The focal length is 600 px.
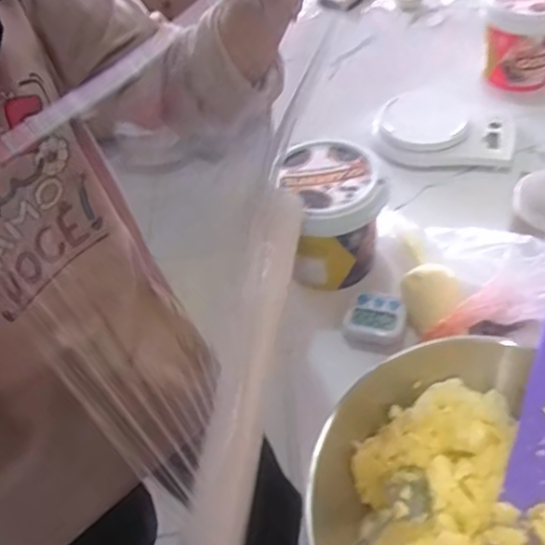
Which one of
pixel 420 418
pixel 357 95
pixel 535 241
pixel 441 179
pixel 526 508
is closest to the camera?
pixel 526 508

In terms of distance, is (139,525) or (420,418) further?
(139,525)

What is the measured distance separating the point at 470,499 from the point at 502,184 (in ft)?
1.398

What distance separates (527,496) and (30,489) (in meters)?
0.462

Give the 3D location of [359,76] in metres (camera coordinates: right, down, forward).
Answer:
(0.147, -0.332, 0.979)

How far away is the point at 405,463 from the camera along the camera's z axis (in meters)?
0.505

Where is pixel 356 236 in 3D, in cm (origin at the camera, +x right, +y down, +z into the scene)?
(8.8, -3.8, 61.4)

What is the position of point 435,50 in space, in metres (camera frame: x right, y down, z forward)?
(0.298, -0.405, 1.039)

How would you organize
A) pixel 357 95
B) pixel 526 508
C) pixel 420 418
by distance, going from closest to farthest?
pixel 526 508, pixel 420 418, pixel 357 95

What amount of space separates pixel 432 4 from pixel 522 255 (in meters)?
0.675

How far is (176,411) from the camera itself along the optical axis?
0.702 m

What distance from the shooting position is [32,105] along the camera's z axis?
0.472 meters

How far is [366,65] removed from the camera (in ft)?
3.214

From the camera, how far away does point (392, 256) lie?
68.8cm

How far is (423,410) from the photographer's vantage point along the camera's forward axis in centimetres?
51.9

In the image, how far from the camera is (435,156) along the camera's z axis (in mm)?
771

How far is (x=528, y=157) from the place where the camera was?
2.514ft

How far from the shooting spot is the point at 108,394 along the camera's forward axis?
0.625m

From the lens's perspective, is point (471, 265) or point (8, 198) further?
point (471, 265)

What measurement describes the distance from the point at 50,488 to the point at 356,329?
13.58 inches

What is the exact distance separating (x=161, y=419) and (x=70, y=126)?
0.343 meters

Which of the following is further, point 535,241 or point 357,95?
point 357,95

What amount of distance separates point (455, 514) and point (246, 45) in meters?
0.407
